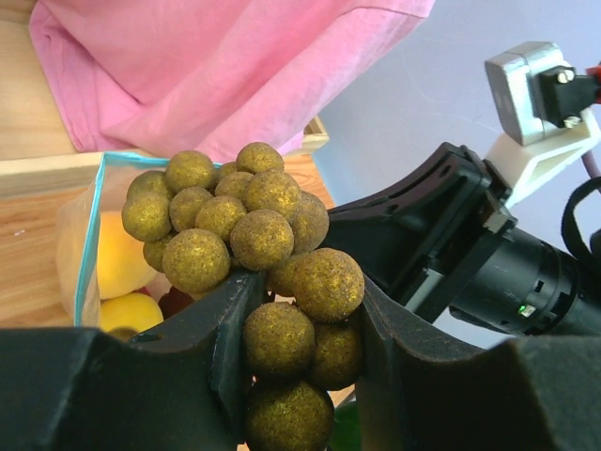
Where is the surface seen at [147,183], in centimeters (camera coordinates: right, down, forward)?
(-6.7, -1.9, 15.4)

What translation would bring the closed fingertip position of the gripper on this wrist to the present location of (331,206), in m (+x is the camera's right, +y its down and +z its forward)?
(0.053, -0.064, 0.598)

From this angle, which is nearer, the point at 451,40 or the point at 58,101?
the point at 58,101

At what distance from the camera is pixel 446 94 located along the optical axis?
0.640 metres

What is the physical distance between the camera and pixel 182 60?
395mm

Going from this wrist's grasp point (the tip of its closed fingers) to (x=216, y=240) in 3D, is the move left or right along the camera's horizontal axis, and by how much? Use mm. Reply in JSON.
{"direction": "left", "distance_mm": 28}

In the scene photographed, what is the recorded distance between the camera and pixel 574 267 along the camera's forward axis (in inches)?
7.50

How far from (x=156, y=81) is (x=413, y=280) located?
1.297ft

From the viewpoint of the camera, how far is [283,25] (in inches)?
11.90

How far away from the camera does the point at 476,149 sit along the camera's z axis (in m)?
0.632

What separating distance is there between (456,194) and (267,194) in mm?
93

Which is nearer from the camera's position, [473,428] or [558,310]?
[473,428]

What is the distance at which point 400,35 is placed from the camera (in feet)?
0.888

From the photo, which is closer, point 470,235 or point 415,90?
point 470,235

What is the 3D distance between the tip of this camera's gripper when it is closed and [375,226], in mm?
62

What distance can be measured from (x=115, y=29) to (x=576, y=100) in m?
0.448

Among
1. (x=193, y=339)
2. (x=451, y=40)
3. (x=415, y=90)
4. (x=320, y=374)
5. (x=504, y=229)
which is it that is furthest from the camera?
(x=415, y=90)

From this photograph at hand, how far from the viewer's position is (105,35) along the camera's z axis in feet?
1.363

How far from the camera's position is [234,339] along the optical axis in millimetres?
92

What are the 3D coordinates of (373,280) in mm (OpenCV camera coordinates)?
(37, 29, 204)

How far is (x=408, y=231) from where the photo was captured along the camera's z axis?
0.618 ft

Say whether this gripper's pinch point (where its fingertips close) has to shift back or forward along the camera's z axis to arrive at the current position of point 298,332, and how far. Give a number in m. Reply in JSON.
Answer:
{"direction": "back", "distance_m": 0.051}

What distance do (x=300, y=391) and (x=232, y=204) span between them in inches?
2.63

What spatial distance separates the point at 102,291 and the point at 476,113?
609mm

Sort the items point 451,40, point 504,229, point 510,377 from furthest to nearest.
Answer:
1. point 451,40
2. point 504,229
3. point 510,377

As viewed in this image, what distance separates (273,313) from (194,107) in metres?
0.318

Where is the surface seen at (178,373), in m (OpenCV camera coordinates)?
(-0.019, 0.022, 0.054)
